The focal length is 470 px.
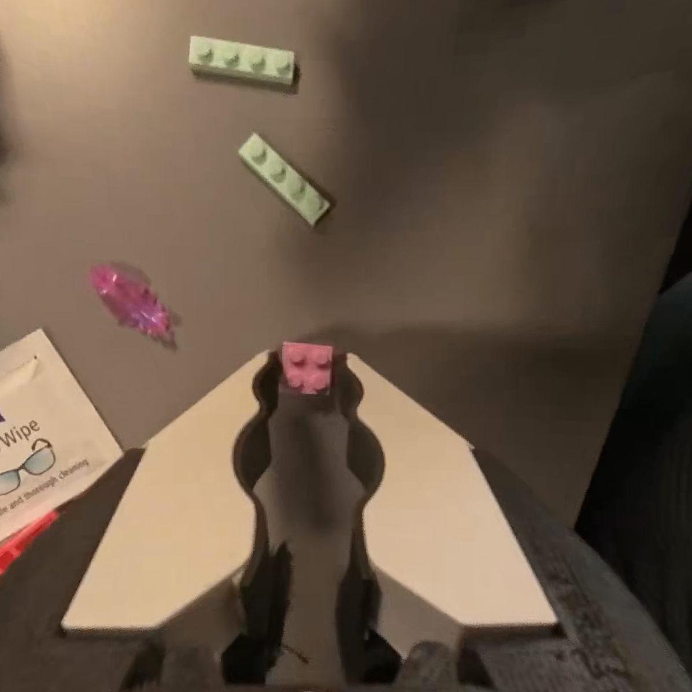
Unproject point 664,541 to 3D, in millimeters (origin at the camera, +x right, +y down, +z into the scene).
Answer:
(132, 84, 194)

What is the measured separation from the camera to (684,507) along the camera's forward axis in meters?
0.189

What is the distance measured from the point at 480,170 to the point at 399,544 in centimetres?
13.9

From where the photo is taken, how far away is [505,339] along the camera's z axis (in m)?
0.168

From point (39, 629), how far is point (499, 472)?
0.080m

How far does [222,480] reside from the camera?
0.083 metres

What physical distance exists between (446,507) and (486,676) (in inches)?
1.10

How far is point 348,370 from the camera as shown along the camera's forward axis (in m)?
0.125

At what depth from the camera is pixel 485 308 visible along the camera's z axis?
168 mm

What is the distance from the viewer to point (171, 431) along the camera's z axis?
0.316 ft

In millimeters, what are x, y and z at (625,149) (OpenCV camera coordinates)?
(96, -65, 181)

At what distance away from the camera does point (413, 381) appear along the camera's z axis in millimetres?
162

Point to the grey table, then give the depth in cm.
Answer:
(450,211), 16.9 cm

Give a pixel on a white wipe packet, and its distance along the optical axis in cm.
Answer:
(0,431), 13.5 cm

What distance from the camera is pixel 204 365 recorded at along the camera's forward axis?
15.0cm

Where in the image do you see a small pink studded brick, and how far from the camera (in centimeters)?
(304,369), 14.8 centimeters
